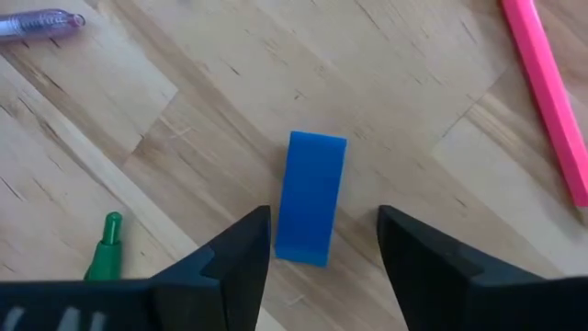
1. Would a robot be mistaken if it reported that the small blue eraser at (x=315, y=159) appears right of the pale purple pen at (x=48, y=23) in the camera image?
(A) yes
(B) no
B
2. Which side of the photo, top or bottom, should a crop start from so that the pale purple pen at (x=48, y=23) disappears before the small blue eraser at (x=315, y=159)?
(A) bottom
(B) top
B
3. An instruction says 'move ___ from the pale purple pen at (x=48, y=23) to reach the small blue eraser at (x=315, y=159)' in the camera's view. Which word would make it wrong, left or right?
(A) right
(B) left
B
